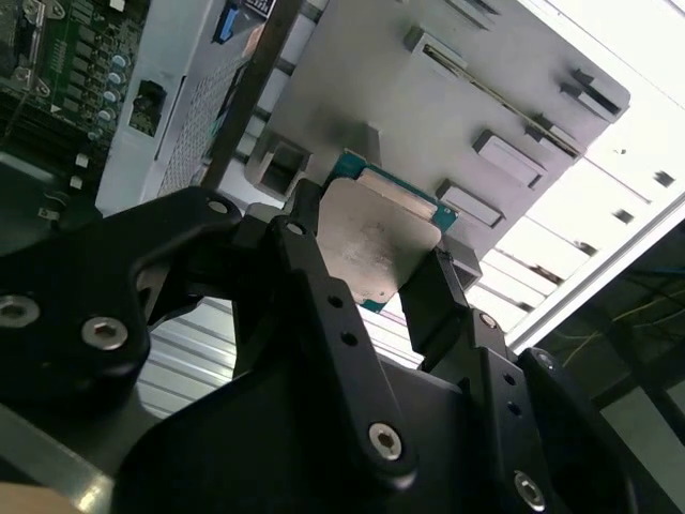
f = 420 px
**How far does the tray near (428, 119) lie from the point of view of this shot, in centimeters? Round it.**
31 centimeters

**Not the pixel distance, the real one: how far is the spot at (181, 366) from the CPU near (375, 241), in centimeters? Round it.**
41 centimeters

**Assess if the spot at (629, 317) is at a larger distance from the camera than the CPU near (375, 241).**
Yes

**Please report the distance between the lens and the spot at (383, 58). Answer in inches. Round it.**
11 inches

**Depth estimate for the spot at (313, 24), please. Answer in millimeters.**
284 millimeters

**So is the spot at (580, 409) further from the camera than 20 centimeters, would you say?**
No

